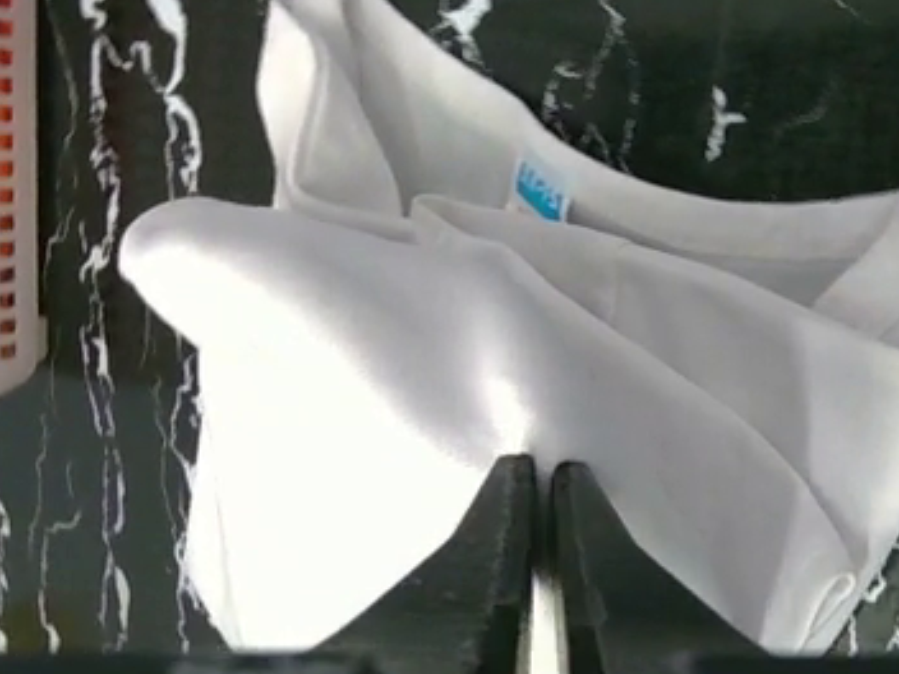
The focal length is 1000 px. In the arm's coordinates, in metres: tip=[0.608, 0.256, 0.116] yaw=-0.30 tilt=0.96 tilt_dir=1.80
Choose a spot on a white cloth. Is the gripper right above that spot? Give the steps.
White cloth: at (570, 348)
Going straight down, the gripper lands at: (750, 422)
Gap right in the picture ≈ -0.003 m
Gap up in the picture ≈ 0.019 m
Picture right, in the arm's axes = (cos(yaw), sin(yaw)) = (cos(-0.30), sin(-0.30)) = (0.955, -0.296)
Picture up, in the arm's axes = (-sin(yaw), cos(yaw)) = (0.296, 0.955)
Move = gap right × picture right + gap up × picture up = -0.003 × (0.955, -0.296) + 0.019 × (0.296, 0.955) = (0.003, 0.019) m
Target = tip + move = (0.608, 0.256) + (0.003, 0.019) = (0.611, 0.275) m
Length of the move = √(0.003² + 0.019²) = 0.019 m
Lined up (within 0.02 m)? 0.019 < 0.02, so yes
